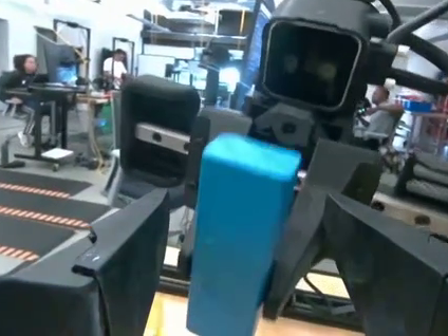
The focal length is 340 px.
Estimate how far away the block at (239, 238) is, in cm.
9.8
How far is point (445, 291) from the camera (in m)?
0.062
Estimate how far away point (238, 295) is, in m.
0.107
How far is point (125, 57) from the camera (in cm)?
508.7
